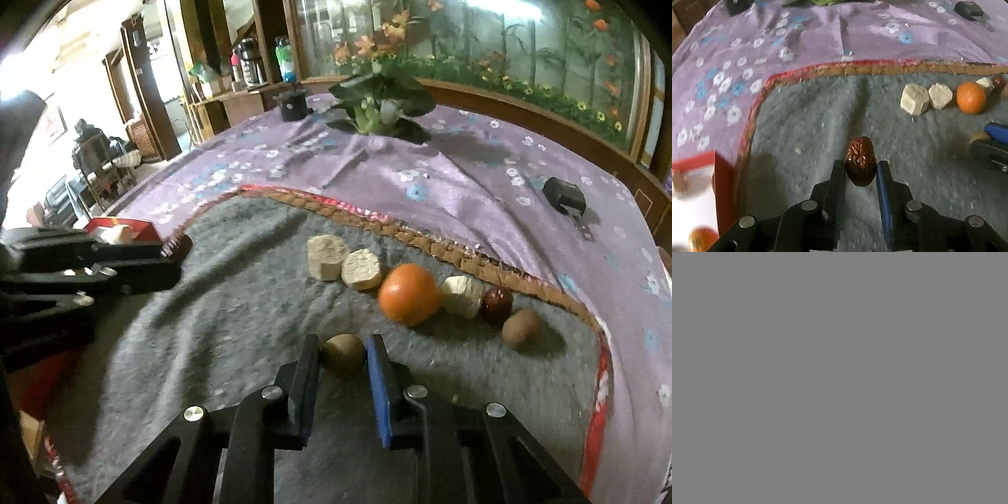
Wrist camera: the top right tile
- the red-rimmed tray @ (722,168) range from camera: 15.0 centimeters
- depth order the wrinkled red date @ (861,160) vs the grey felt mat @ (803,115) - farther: the grey felt mat
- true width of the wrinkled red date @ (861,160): 1.8 centimeters
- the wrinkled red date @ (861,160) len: 3.1 centimeters
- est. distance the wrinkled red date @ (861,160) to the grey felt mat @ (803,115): 10.4 centimeters
